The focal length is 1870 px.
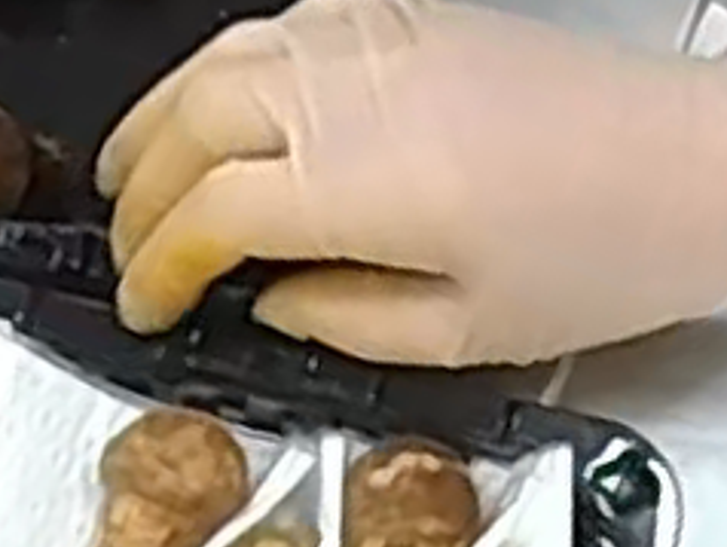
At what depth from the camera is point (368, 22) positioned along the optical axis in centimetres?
39.4

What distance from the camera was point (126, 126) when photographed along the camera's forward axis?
0.422m

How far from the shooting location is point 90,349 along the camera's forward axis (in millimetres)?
415

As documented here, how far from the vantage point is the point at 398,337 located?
1.290ft

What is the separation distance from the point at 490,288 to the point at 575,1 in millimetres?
134

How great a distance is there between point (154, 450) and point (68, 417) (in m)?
0.034

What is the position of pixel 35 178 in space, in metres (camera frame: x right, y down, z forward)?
(-0.079, -0.023, 0.460)

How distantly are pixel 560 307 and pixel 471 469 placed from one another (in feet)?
0.153

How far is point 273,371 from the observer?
1.335 ft

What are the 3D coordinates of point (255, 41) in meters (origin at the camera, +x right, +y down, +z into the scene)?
(-0.022, -0.048, 0.391)

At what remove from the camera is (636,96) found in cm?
37.7

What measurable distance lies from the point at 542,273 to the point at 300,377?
0.209 ft

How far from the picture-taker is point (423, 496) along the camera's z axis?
0.379 metres

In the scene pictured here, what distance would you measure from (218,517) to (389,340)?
51 mm

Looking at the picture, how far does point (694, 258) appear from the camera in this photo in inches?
14.65

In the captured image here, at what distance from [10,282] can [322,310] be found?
7.2cm

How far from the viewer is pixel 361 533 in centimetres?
38.5

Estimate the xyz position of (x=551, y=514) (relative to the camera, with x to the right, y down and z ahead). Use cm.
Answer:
(3.9, 5.0, 38.7)
